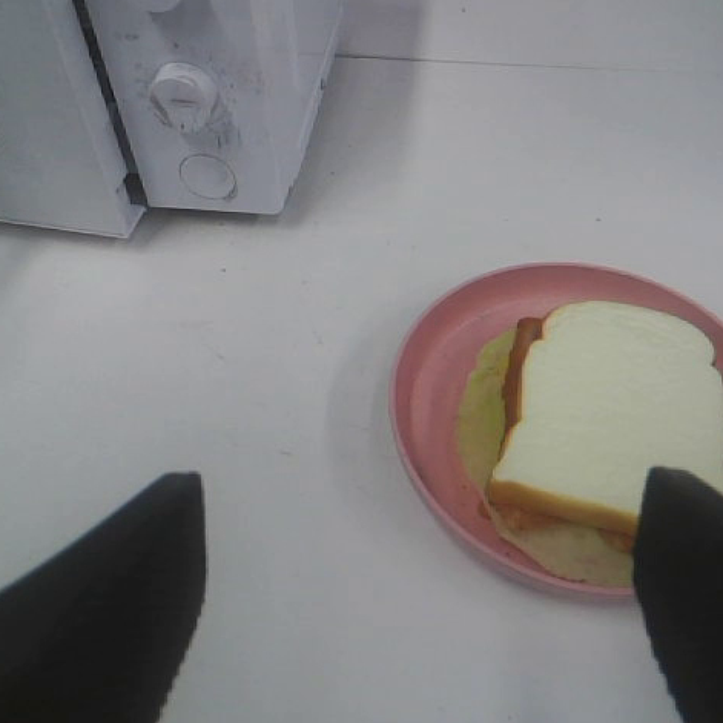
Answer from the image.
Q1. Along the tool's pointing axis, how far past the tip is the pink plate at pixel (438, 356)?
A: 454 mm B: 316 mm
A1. B

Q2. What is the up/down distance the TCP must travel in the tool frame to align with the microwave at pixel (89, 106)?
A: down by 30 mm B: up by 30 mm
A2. B

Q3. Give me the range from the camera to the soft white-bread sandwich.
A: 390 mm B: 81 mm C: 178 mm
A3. A

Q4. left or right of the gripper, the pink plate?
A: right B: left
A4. A

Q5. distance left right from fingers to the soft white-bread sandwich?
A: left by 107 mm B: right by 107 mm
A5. B

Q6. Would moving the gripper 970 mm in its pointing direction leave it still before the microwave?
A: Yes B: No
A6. B

